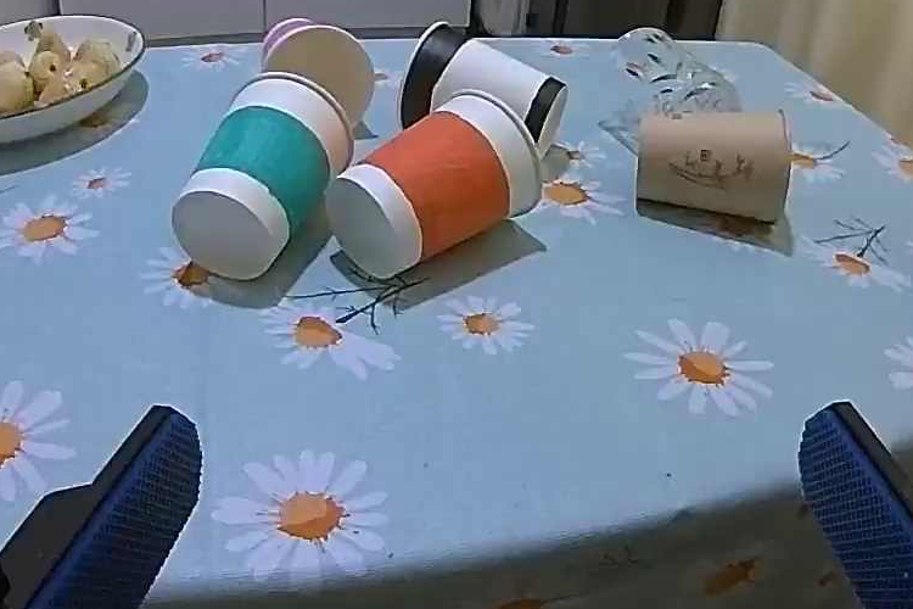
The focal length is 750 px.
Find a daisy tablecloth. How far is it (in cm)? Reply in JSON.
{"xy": [504, 461], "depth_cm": 27.5}
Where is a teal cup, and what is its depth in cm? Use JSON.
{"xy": [261, 178], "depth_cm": 33.2}
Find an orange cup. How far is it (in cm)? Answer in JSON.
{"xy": [437, 195], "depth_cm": 34.8}
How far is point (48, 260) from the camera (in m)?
0.339
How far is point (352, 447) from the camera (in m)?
0.272
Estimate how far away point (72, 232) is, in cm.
36.2
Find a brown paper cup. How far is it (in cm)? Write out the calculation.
Pixel: (715, 162)
Opposite edges: (637, 167), (790, 167)
Size in the image = 790 - 637 = 153 px
Actual size ≈ 8.9 cm
Depth = focal length · actual size / size in the image = 750 · 8.9 / 153 = 43.6 cm
